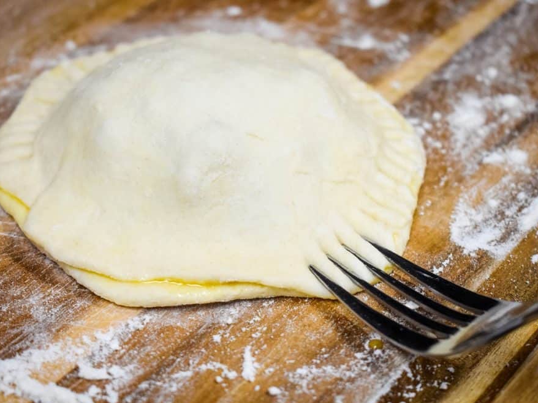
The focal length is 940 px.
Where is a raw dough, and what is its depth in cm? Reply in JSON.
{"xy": [205, 171], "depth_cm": 27.8}
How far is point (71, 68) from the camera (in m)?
0.338
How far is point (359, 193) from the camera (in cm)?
29.5
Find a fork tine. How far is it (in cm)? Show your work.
Pixel: (440, 284)
Opposite edges: (369, 241), (489, 309)
Apparent span = √((489 - 369)² + (309 - 241)²) = 138 px
Real span ≈ 3.9 cm
Depth = focal length · real span / apparent span = 940 · 3.9 / 138 = 26.6 cm
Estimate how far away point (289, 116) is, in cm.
28.8
